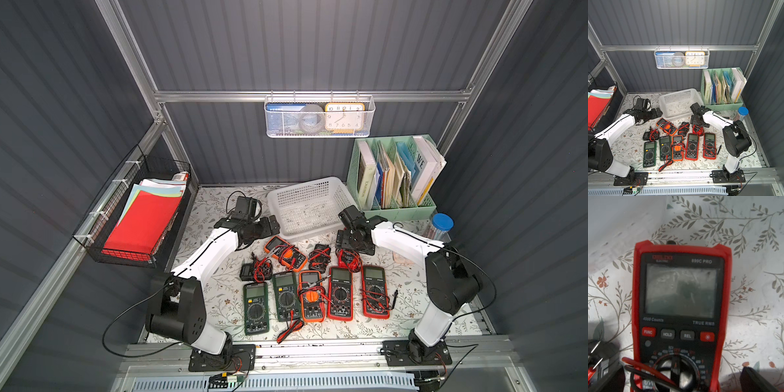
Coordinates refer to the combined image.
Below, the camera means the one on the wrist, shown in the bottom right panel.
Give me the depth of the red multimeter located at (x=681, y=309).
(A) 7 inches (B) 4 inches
(B) 4 inches
